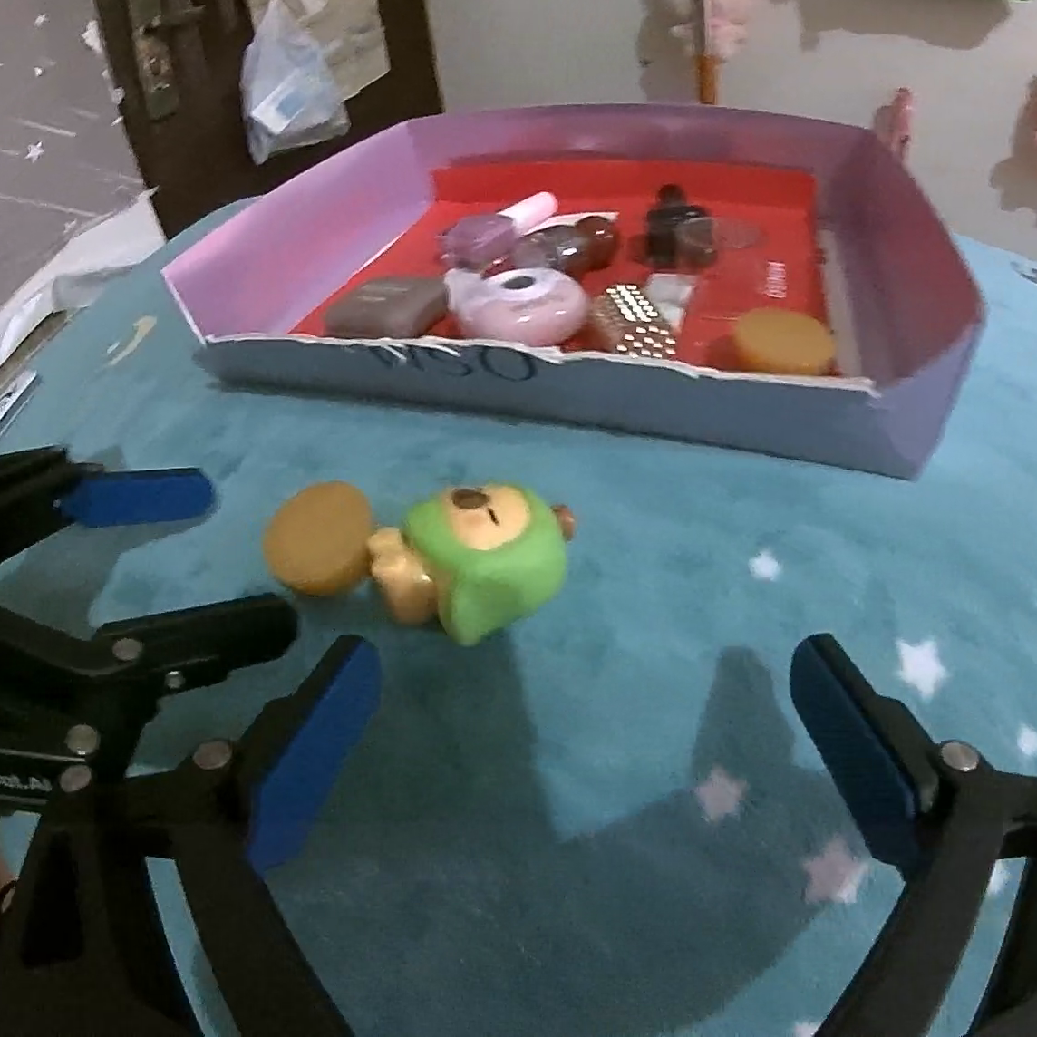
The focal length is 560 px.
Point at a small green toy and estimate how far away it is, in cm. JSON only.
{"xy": [479, 560], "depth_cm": 12.1}
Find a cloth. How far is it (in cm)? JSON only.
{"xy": [584, 822], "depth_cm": 10.9}
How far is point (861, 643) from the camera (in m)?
0.130
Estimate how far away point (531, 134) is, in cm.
30.7
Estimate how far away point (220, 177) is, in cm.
68.5
